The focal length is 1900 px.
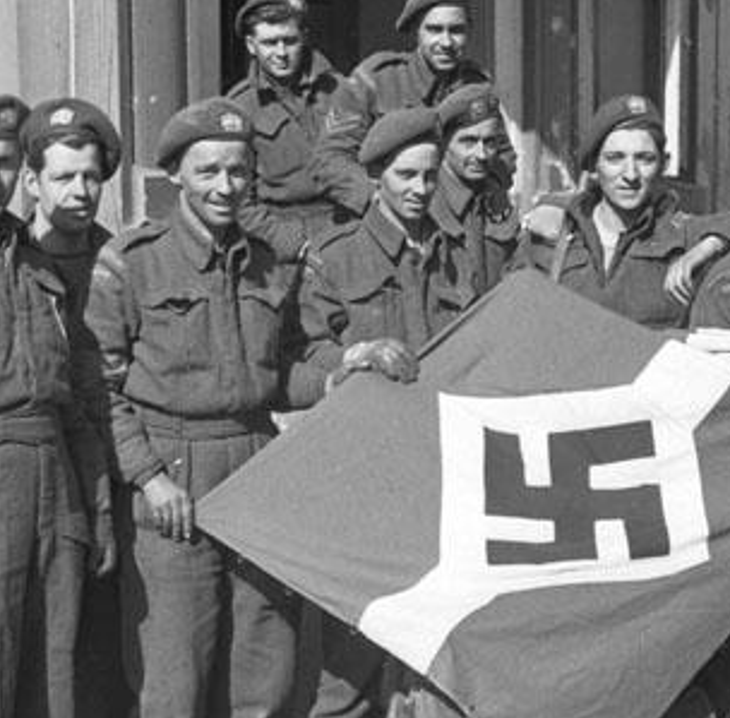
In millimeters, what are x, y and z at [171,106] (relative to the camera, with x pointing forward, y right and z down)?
(6580, -657, -861)

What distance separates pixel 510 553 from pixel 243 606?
74cm

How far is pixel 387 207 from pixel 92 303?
889 millimetres

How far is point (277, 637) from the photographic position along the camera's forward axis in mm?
4784

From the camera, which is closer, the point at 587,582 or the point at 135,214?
the point at 587,582

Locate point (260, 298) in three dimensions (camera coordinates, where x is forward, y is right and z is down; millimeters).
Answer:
(4741, -257, -148)

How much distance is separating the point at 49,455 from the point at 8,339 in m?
0.27

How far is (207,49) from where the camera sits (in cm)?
674

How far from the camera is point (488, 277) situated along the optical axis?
5.43 meters

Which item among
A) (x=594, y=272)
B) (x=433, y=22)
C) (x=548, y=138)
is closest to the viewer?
(x=594, y=272)

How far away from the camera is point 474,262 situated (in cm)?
532

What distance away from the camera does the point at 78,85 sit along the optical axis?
631 centimetres

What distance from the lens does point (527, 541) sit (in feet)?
14.5

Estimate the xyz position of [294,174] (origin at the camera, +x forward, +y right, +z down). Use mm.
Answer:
(6421, -236, -619)

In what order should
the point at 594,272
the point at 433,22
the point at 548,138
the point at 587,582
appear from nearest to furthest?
the point at 587,582 < the point at 594,272 < the point at 433,22 < the point at 548,138

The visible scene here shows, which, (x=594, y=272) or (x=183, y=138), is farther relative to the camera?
(x=594, y=272)

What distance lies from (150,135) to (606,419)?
99.8 inches

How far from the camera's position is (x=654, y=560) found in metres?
4.40

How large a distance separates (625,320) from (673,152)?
19.9 feet

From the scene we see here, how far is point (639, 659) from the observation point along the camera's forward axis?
4310 millimetres

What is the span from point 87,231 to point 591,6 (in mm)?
5042

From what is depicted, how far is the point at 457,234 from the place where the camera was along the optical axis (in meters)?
5.24

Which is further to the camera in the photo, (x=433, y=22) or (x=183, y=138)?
(x=433, y=22)
